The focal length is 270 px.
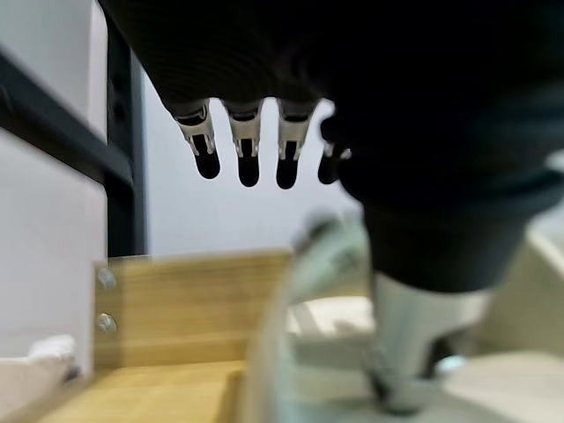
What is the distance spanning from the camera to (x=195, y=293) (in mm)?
148

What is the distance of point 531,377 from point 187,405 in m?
0.149

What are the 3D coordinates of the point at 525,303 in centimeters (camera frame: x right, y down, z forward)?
(12.9, 4.0, 14.7)

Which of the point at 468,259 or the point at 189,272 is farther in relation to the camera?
the point at 189,272

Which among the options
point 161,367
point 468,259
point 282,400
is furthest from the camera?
point 161,367

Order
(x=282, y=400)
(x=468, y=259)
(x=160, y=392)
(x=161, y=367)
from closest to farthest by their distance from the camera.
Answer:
(x=468, y=259) < (x=282, y=400) < (x=160, y=392) < (x=161, y=367)

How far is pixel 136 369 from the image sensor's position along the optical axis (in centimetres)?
14.3

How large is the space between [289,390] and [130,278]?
0.360 feet

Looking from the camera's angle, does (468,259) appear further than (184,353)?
No

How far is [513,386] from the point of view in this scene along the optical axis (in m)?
0.113

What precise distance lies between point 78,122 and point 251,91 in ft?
0.408

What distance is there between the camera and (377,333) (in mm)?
79

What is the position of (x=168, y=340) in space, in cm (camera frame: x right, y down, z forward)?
(-6.3, 5.9, 14.6)

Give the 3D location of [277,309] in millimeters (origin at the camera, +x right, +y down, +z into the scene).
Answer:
(-4, 30, 101)

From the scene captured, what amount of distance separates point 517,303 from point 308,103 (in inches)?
6.09

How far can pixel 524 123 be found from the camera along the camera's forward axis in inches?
1.56

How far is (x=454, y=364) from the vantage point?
9.6 centimetres

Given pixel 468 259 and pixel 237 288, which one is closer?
pixel 468 259

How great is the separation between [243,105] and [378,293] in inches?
2.42

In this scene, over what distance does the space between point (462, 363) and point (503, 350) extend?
0.045 metres

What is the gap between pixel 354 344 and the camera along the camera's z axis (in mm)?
107

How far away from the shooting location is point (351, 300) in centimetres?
13.1

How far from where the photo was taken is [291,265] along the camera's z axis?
0.480 ft
